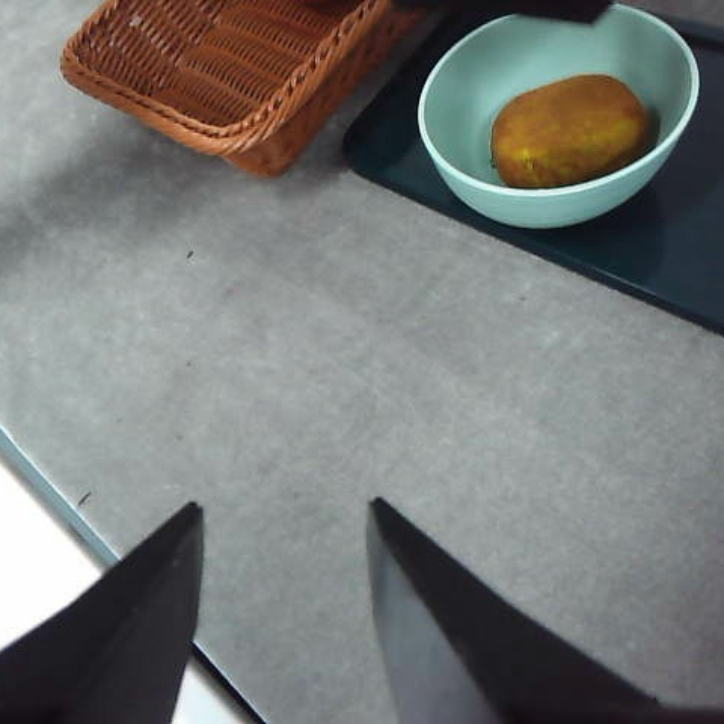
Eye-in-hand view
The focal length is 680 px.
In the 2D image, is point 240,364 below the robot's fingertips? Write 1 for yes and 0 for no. 0
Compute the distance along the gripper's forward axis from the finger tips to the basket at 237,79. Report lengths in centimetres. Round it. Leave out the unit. 40
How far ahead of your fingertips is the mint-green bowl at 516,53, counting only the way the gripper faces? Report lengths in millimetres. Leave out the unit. 286
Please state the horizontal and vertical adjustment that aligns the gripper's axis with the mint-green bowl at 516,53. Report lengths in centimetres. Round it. 12 to the right, 9 up
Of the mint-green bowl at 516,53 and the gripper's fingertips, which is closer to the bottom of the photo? the gripper's fingertips
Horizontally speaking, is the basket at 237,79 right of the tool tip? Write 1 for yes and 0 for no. 0
